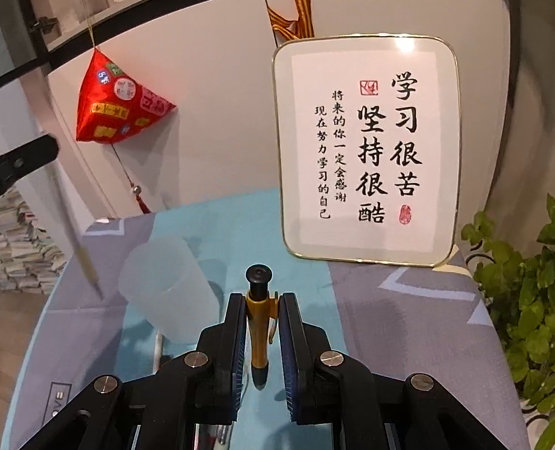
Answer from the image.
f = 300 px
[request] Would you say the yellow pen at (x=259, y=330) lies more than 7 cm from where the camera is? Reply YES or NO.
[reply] YES
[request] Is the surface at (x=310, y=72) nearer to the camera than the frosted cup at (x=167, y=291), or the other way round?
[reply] the frosted cup at (x=167, y=291)
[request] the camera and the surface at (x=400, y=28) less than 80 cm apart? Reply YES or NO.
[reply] YES
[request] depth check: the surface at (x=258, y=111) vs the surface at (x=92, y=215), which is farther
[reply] the surface at (x=92, y=215)
